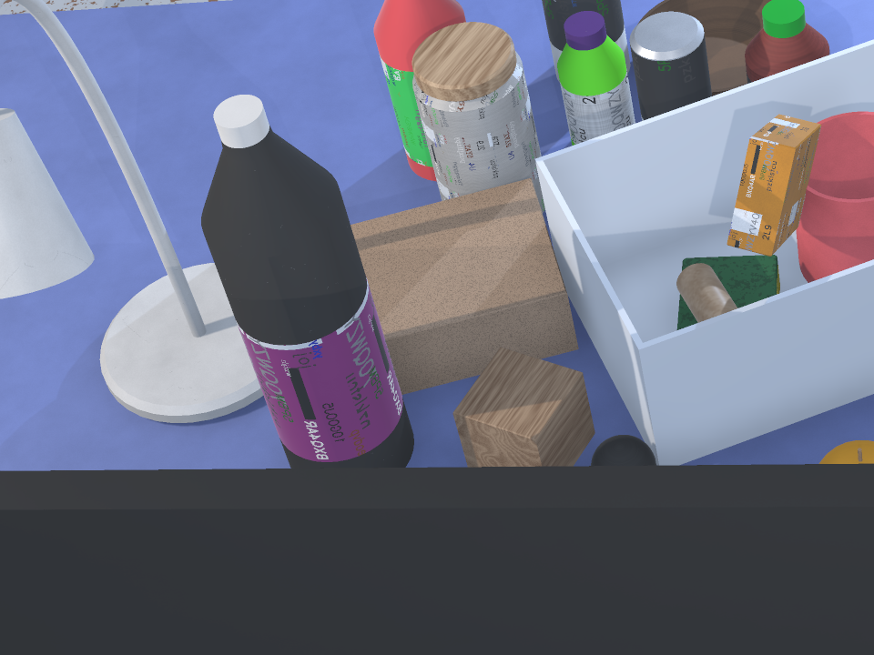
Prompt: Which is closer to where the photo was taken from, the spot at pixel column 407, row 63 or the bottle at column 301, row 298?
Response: The bottle at column 301, row 298.

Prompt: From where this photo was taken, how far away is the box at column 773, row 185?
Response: 1.34 m.

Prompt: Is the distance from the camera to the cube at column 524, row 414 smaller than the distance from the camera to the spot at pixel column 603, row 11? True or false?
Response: True.

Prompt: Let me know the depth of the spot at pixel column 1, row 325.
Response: 1.62 m.

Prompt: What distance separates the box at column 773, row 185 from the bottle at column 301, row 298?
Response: 0.31 m.

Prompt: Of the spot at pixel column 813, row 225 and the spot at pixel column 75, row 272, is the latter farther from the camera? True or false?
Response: False.

